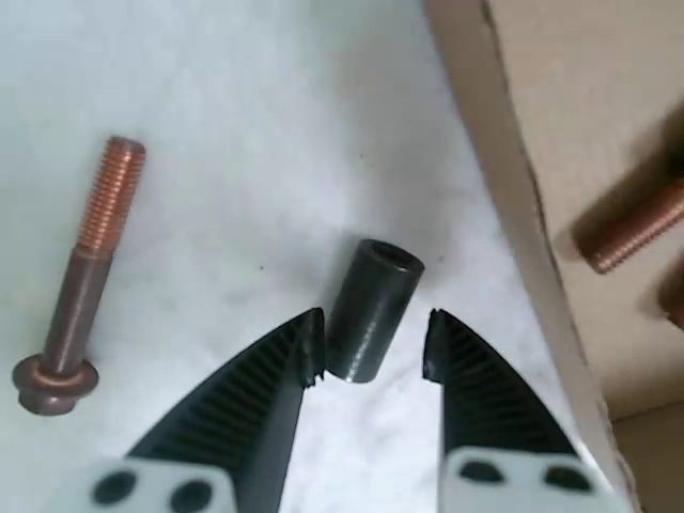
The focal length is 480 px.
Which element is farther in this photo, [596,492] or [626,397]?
[626,397]

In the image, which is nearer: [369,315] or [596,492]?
[596,492]

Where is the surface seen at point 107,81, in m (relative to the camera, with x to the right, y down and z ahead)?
(-0.062, -0.045, 0.123)

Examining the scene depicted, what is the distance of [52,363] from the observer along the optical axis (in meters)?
0.142

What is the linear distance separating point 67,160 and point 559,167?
0.138 metres

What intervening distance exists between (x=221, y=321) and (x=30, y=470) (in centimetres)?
9.4

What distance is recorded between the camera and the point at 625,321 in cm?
16.3

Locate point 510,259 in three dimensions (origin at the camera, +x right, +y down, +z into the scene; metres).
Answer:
(0.050, 0.001, 0.153)

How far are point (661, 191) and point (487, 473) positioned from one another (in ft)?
0.366

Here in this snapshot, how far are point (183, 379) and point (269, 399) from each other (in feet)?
0.230

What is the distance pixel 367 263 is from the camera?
137 mm

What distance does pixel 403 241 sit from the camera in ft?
0.480

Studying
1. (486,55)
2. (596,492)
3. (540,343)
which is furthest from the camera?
(540,343)

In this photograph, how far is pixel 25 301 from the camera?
14.4cm

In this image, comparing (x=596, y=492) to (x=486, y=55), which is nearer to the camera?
(x=596, y=492)

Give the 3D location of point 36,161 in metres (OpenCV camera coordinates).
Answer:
(-0.085, -0.025, 0.130)

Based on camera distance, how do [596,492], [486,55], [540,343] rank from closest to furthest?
[596,492]
[486,55]
[540,343]

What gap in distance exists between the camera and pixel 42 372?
5.65 inches

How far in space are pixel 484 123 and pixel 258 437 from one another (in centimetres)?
9.7

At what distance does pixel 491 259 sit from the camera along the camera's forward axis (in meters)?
0.152

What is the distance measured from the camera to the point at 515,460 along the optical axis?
0.081 metres

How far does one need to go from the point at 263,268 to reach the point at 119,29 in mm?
72

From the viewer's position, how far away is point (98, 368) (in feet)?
0.508
